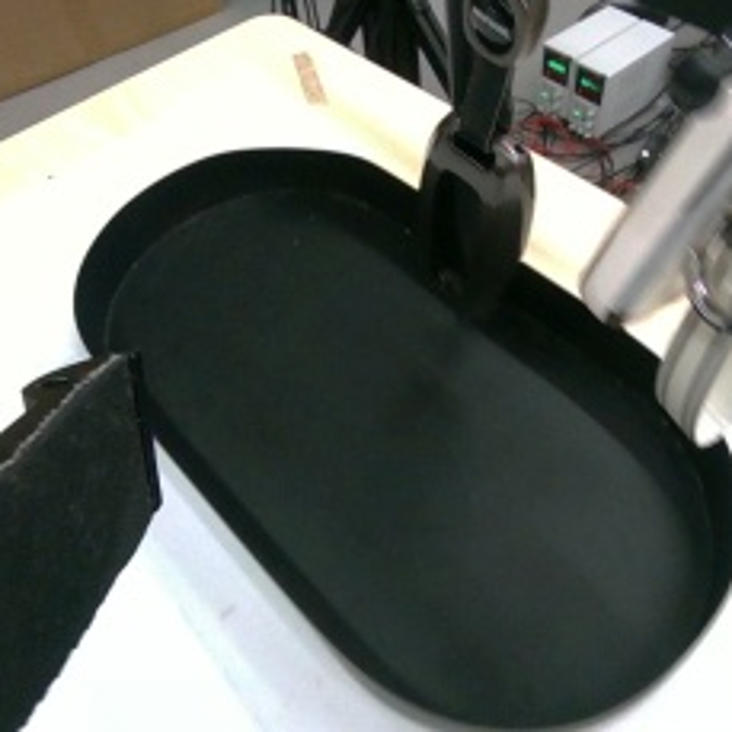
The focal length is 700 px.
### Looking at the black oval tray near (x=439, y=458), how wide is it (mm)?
Somewhere near 154 millimetres.

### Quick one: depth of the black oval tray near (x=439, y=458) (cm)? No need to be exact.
The camera is 27 centimetres from the black oval tray near (x=439, y=458).

